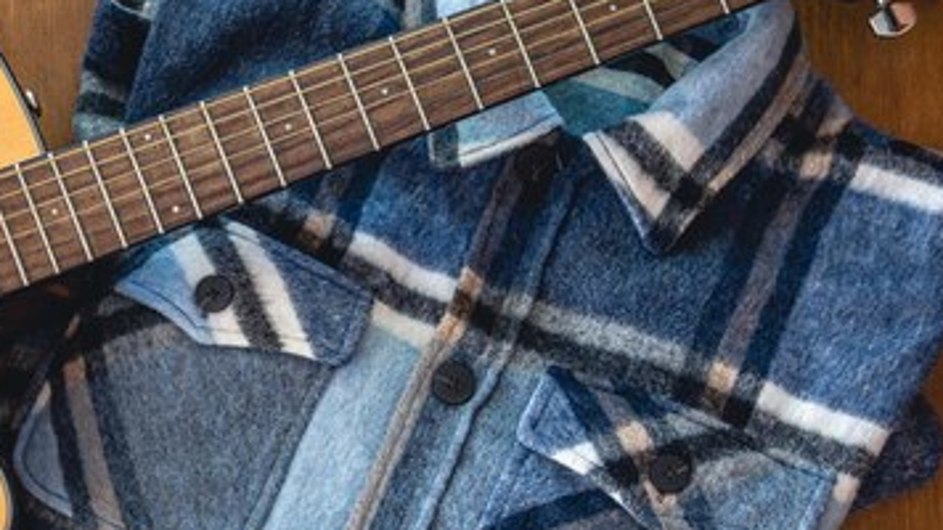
Quick question, how long is the pocket flap near <676, 465> (m)? Format: JSON
Answer: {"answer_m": 0.142}
what is distance of the pocket flap near <676, 465> to the camera
Use m. Format: JSON
Answer: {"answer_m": 0.927}
